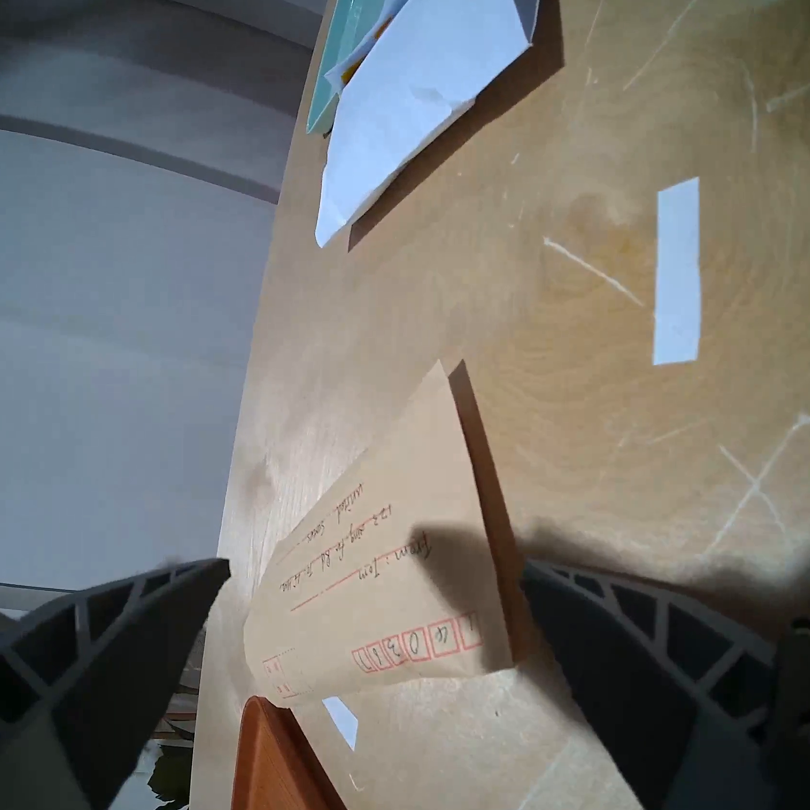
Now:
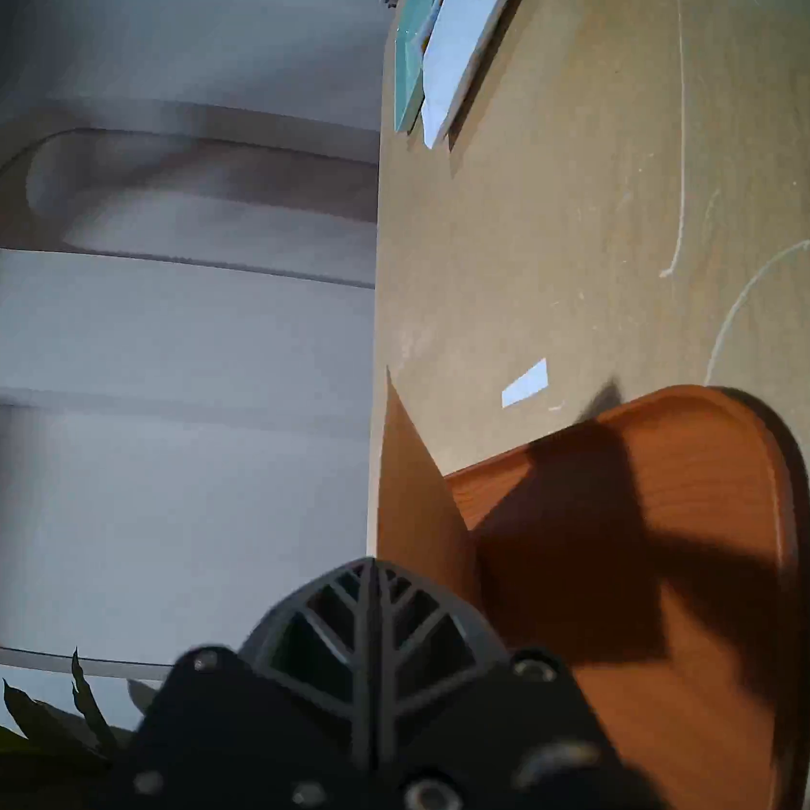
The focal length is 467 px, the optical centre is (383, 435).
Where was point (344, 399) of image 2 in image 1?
[234, 330]
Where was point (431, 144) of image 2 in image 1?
[324, 242]
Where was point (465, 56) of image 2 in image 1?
[372, 163]
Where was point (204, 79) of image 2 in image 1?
out of view
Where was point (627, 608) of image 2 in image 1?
out of view
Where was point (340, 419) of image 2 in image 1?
[227, 351]
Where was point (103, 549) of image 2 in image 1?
out of view
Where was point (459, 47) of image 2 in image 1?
[369, 141]
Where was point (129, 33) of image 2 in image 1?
out of view
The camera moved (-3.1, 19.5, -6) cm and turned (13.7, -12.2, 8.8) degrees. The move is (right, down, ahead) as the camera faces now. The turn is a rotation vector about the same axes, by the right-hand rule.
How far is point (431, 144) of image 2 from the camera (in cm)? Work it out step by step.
Match in image 1: (324, 242)
Lens distortion: too large to triangulate
Depth ~ 37.4 cm
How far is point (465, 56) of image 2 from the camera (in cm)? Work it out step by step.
Match in image 1: (372, 163)
Lens distortion: too large to triangulate
Depth ~ 30.6 cm
